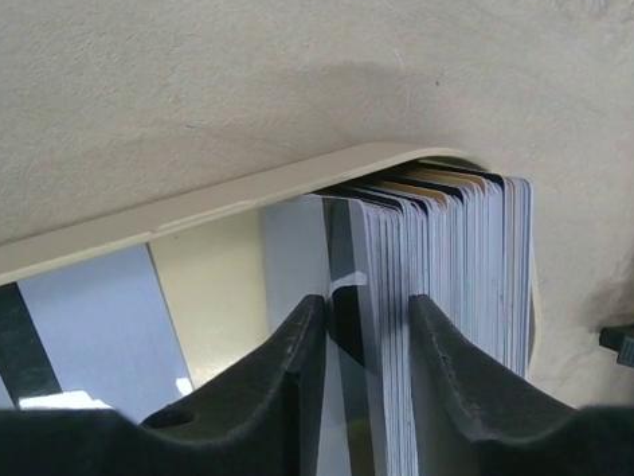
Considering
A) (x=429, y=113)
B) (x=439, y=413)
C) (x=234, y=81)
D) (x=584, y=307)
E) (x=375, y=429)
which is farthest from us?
(x=584, y=307)

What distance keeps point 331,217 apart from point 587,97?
5.64 inches

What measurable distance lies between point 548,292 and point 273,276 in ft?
0.417

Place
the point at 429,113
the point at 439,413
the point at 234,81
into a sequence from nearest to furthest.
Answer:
the point at 439,413 < the point at 234,81 < the point at 429,113

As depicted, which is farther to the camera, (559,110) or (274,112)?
(559,110)

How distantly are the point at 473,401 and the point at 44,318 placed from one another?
0.439ft

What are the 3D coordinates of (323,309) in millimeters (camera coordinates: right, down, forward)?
(2, 16, 133)

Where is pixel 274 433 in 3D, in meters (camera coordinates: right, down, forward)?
(-0.005, 0.024, 0.071)

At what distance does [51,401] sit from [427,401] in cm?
12.4

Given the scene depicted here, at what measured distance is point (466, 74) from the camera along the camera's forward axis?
207 mm

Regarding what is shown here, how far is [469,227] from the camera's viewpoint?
0.485 feet

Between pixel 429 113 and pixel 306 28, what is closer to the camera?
pixel 306 28

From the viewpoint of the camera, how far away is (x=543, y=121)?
0.223m

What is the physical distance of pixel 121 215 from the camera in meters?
0.172

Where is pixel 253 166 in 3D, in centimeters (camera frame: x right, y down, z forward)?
(-2.0, -2.3, 18.8)

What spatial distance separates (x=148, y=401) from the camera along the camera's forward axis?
0.184m

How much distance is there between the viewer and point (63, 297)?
0.171 m

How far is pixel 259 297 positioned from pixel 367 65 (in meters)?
0.085

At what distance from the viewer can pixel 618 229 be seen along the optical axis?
0.249m

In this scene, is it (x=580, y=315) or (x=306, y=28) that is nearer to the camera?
(x=306, y=28)

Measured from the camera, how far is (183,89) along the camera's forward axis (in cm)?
17.7

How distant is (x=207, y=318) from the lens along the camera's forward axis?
0.617ft

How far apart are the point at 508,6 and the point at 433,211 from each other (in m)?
0.110
